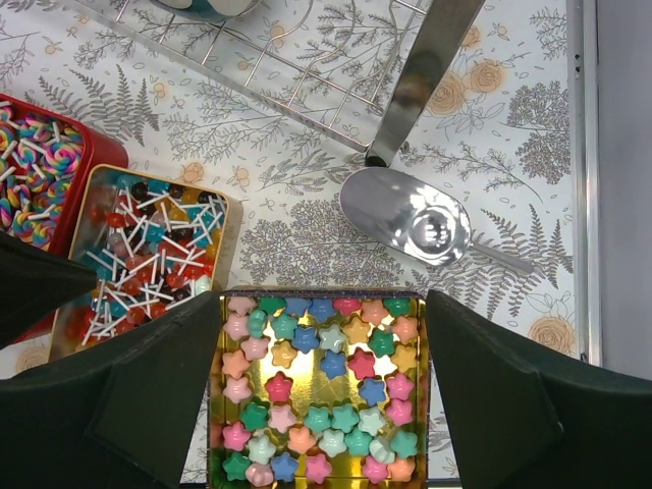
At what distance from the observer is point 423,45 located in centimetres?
18.2

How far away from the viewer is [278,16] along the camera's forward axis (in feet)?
1.166

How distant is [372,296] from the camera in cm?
30.4

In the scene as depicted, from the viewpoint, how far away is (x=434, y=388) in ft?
1.159

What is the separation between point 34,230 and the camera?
34.1 cm

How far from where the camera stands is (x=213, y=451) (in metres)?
0.319

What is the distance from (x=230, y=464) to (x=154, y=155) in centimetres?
27.8

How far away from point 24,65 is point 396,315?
402 millimetres

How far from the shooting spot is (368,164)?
1.145 ft

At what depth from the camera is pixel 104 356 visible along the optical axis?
8.5 cm

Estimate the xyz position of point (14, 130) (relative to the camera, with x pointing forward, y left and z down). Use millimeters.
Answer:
(347, 273, -104)

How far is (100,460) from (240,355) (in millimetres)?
277

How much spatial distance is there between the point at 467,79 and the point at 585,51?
0.374 feet

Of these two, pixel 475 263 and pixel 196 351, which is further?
pixel 475 263

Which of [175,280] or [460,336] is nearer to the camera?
[460,336]

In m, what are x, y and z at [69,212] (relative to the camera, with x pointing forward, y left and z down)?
(0.307, 0.199, -0.028)

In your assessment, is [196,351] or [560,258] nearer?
[196,351]
